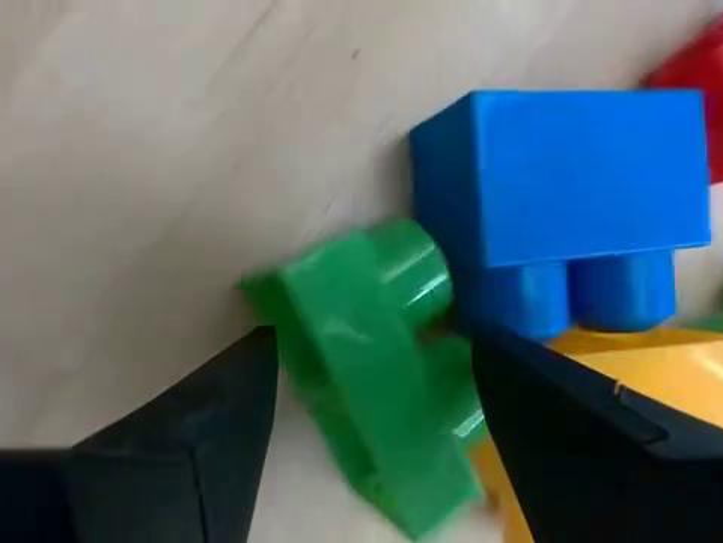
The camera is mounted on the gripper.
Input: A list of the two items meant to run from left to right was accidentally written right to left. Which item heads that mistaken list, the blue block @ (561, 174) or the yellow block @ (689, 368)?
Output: the yellow block
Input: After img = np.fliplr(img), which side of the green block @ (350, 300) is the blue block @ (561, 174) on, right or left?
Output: left
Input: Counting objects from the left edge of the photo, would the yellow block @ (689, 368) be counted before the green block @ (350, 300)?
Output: no
